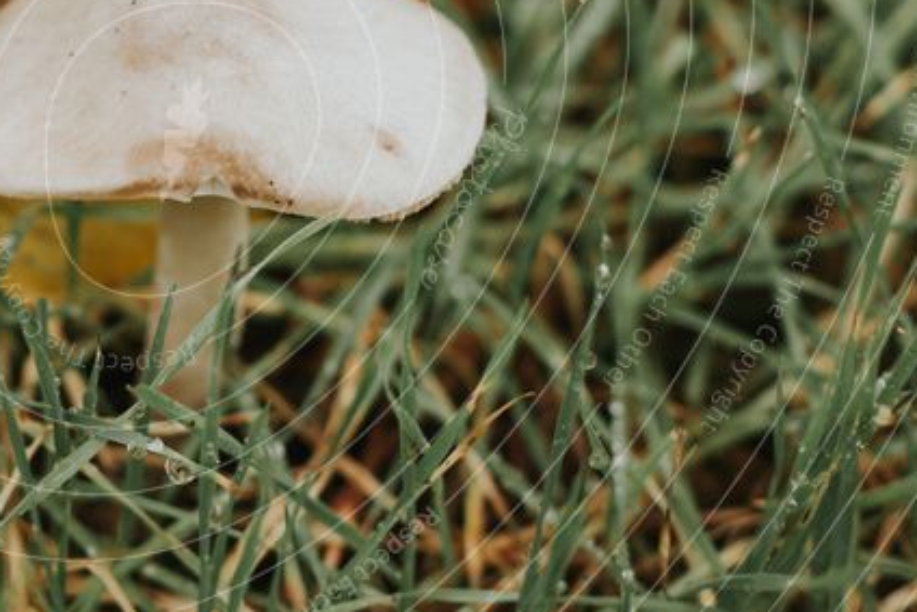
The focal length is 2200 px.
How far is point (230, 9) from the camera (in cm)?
27.9
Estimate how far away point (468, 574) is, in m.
0.310
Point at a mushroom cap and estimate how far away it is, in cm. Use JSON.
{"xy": [217, 83], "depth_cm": 27.2}
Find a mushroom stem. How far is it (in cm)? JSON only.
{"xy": [193, 277], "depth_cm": 30.8}
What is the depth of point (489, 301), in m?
0.328
